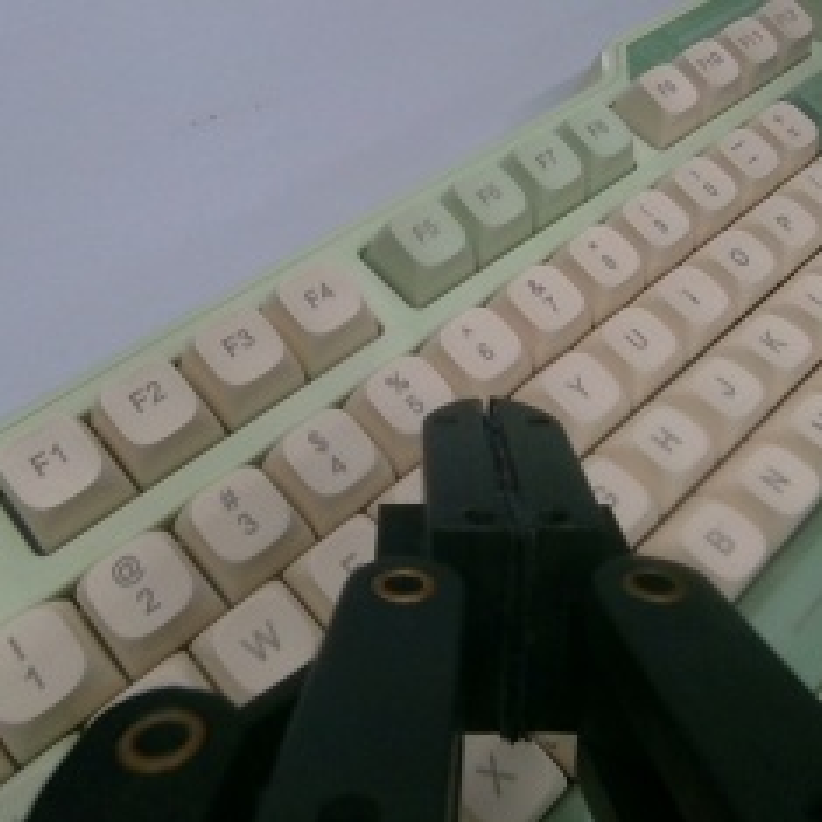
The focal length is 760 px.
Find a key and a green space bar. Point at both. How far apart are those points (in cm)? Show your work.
Key: pixel (57, 477), depth ≈ 12.5 cm
Green space bar: pixel (816, 599), depth ≈ 13.1 cm
Difference across the image ≈ 13.0 cm
Depth difference = 13.1 - 12.5 = 0.6 cm
Total distance = sqrt(difference across the image^2 + depth difference^2) = sqrt(13.0^2 + 0.6^2) = 13.0 cm
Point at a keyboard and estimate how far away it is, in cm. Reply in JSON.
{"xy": [753, 264], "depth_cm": 17.2}
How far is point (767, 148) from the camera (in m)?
0.189
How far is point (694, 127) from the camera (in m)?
0.200
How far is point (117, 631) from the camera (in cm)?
11.5
